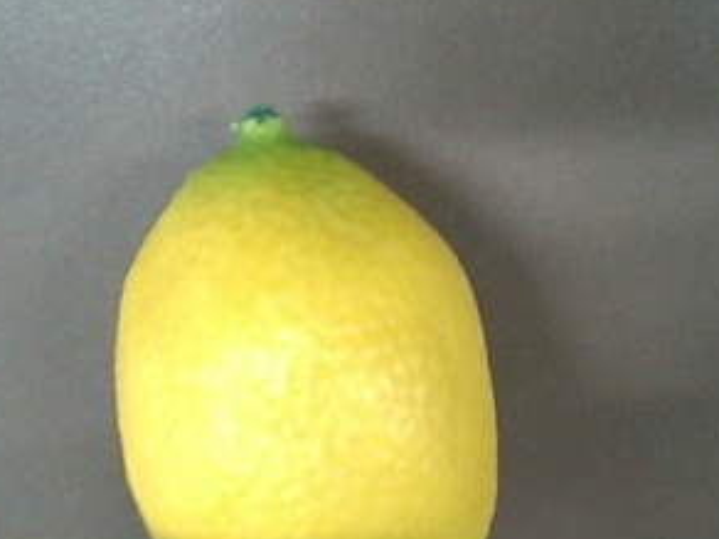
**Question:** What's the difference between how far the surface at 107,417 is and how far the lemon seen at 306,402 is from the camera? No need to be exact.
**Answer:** It's 3 inches deeper.

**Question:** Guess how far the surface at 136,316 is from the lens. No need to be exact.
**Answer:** It's about 6 inches away.

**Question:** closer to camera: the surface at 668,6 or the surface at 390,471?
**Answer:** Going with the surface at 390,471.

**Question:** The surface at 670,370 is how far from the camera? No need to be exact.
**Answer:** It's roughly 7 inches from the lens.

